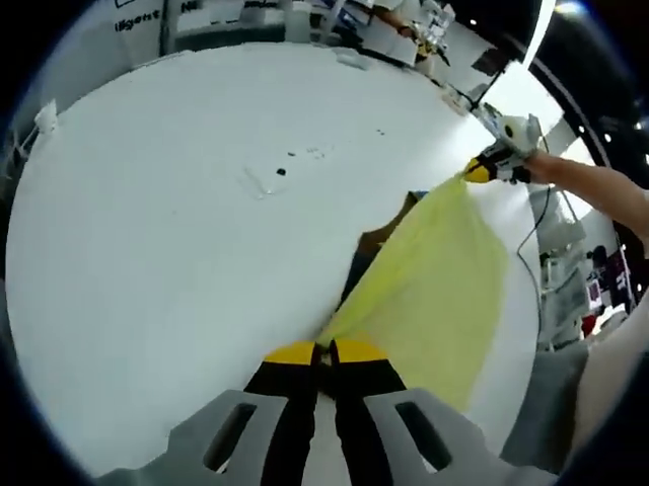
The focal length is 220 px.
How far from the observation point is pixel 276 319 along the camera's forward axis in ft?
0.500

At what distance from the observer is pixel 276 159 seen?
227mm

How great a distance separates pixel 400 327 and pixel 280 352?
121 mm

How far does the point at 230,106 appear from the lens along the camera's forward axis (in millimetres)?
248

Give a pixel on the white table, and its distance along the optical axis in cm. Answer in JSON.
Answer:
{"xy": [153, 284], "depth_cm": 12.5}

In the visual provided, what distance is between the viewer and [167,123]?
0.197 metres

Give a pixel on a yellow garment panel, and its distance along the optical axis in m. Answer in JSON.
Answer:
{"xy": [431, 289], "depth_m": 0.203}

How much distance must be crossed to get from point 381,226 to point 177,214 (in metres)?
0.208

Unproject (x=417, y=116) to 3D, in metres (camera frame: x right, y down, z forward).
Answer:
(0.247, -0.353, 0.493)

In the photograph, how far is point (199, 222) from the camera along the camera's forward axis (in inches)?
6.42

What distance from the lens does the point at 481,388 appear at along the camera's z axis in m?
0.183

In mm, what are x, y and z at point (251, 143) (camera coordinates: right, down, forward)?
(-92, -119, 226)

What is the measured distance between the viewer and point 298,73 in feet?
1.260

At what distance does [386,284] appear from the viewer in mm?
188

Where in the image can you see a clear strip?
(262,183)

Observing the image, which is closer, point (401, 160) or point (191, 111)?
point (191, 111)

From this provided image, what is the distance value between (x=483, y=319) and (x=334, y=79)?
58.5 centimetres

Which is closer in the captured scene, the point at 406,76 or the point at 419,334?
the point at 419,334

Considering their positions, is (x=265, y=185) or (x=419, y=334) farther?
(x=265, y=185)

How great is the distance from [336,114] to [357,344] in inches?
13.86
